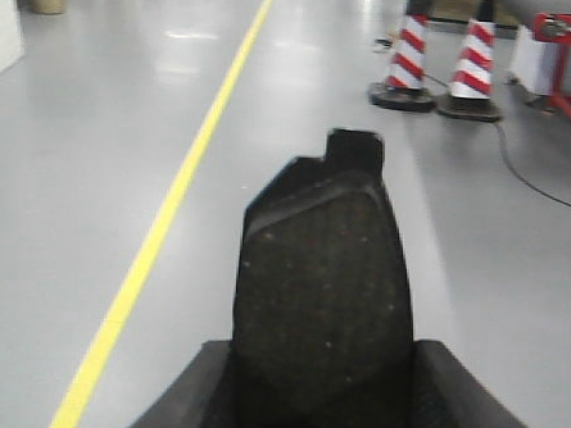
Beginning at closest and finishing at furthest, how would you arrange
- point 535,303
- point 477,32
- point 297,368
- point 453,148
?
point 297,368 → point 535,303 → point 453,148 → point 477,32

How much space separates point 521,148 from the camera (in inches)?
126.07

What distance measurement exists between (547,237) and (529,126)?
1300mm

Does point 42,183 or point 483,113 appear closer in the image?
point 42,183

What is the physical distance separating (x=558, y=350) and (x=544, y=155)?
1.580m

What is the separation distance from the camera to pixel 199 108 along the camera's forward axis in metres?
3.321

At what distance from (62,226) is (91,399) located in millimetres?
841

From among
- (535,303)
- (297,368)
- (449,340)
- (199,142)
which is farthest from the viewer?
(199,142)

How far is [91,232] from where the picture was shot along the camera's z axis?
2.173 meters

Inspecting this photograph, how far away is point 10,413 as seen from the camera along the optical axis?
1.464m

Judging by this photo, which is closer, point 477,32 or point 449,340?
point 449,340

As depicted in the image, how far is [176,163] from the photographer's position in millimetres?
2696

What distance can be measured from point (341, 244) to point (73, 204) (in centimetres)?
234.1

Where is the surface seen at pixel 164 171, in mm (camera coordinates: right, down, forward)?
(-489, -174, 2627)

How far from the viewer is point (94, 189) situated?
2449mm

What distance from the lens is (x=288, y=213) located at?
0.395 ft

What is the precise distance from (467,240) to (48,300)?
4.743ft

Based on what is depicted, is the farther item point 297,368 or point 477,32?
point 477,32

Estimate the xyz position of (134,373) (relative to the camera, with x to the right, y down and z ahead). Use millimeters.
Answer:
(-374, 398, 1596)

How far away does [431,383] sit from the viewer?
104mm

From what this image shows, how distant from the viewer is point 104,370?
5.249ft

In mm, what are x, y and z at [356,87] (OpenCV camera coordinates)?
(432, -771, 3870)

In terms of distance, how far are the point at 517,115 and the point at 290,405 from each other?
382.5 cm
